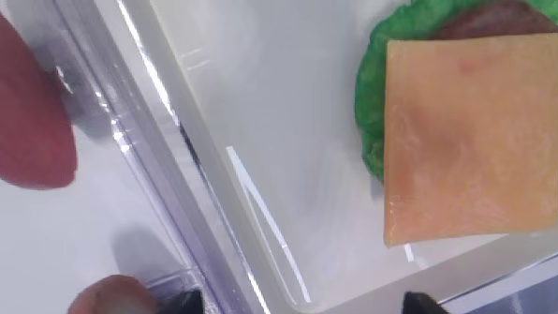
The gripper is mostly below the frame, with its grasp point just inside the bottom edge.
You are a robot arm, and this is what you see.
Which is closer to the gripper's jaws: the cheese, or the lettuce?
The cheese.

